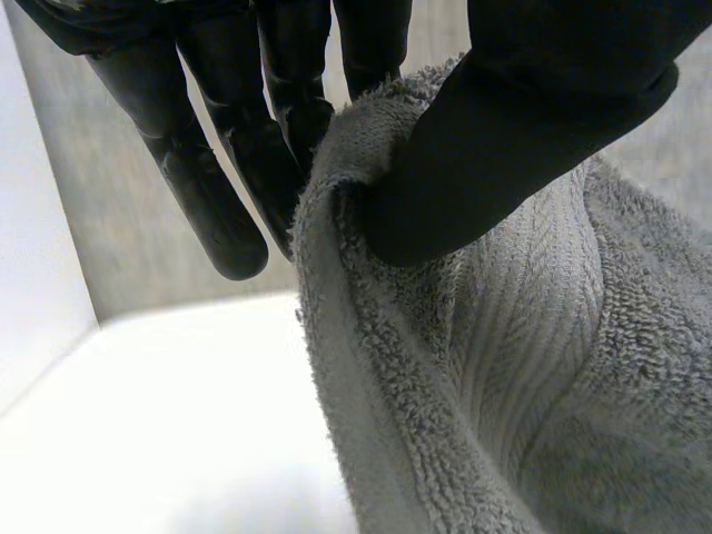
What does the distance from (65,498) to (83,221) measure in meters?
0.441

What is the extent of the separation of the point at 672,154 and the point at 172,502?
893mm

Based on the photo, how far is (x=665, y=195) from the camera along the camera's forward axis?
0.775 metres

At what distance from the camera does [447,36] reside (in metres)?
0.643

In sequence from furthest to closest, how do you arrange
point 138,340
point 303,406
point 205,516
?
point 138,340 > point 303,406 > point 205,516

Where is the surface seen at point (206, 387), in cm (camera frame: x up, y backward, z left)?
(-12.1, -44.8, 15.5)

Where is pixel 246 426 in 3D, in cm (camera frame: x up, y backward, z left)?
(-13.6, -38.0, 9.7)

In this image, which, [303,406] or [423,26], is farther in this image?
[423,26]

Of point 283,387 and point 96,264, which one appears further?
point 96,264

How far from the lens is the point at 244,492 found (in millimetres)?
306

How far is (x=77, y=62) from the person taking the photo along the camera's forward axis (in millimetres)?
584

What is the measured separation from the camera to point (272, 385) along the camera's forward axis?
442 mm

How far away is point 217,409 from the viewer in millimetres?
408

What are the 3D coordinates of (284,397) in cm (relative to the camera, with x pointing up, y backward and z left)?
(-12.2, -41.8, 7.0)

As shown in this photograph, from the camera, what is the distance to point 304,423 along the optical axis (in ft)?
1.236

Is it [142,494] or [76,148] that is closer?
[142,494]

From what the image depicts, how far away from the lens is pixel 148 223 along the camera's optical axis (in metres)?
0.653

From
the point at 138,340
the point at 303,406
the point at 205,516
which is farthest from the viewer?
the point at 138,340

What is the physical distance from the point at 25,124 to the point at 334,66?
16.47 inches

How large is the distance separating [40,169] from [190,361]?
1.121ft

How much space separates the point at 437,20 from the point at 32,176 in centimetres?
59.7

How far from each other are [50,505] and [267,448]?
0.158 meters

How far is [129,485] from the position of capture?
324 millimetres
